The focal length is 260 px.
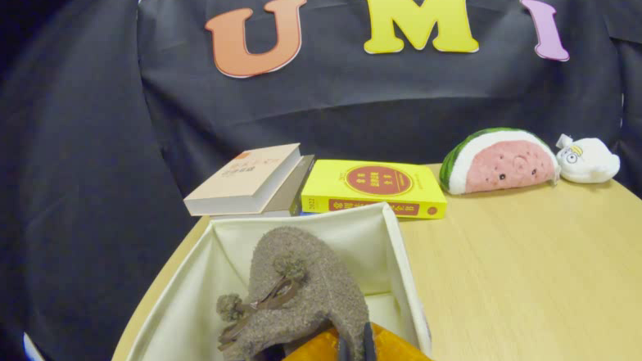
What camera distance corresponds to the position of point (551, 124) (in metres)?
0.648

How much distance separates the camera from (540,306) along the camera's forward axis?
7.79 inches

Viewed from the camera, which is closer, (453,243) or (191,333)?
(191,333)

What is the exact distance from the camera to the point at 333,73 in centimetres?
71.7

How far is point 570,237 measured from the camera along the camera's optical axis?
29.6 centimetres

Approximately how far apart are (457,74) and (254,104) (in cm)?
62.2

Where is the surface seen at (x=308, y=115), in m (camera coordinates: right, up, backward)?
(-0.043, 0.224, -0.768)

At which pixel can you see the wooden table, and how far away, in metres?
[557,294], 0.203 metres

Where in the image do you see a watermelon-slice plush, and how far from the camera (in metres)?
(499, 160), 0.449 metres

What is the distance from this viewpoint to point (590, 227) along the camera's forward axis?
0.300 m

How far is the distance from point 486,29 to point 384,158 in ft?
2.029

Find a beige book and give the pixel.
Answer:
(245, 178)

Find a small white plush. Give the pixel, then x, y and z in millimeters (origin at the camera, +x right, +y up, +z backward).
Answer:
(587, 160), at (634, 89, -389)

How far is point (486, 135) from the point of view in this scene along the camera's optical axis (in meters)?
0.475

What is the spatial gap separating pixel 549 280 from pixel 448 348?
193 mm

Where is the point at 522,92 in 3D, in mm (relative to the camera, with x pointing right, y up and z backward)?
(633, 364, -635)

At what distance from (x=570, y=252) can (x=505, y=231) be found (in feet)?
0.434

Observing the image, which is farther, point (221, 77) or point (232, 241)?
point (221, 77)

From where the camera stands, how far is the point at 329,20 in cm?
65.4

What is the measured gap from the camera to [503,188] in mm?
502

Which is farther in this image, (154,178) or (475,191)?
(154,178)

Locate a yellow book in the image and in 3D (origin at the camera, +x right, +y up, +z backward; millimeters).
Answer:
[373, 188], at (94, -16, -466)

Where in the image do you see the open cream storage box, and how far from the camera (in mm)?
(179, 335), 157 mm
